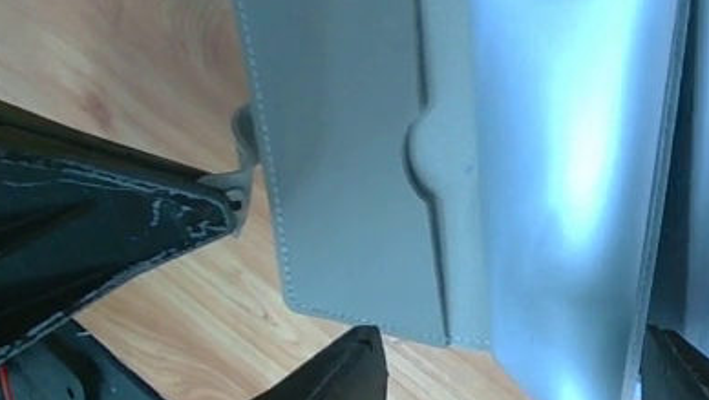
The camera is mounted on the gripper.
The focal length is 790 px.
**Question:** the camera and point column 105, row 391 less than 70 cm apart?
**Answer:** Yes

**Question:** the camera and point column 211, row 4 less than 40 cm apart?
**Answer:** Yes

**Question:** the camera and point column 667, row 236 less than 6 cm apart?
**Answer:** No

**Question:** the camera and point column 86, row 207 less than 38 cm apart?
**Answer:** Yes

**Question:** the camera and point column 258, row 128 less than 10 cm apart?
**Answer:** No

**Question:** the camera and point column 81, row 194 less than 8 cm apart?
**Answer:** No

